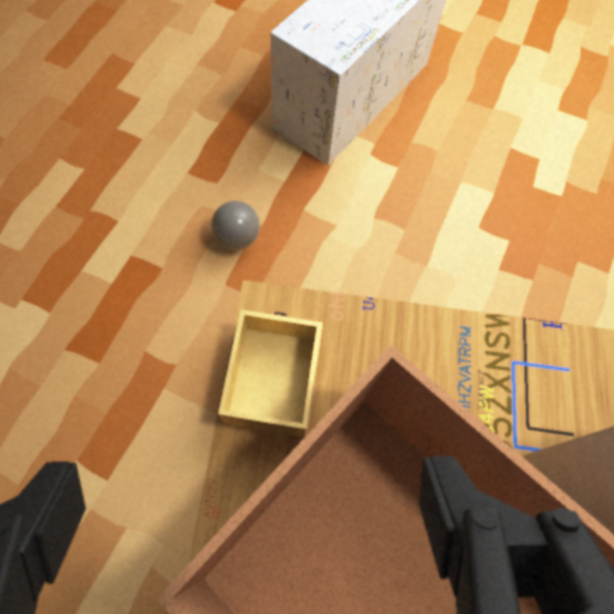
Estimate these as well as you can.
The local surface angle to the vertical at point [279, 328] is 2°.
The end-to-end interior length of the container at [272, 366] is 7.5 cm.
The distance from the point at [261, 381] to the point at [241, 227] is 12.8 cm.
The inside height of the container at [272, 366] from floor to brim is 3.4 cm.
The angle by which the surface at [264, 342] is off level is 0°.
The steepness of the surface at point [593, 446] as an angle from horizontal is 90°.
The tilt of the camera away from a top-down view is 22°.
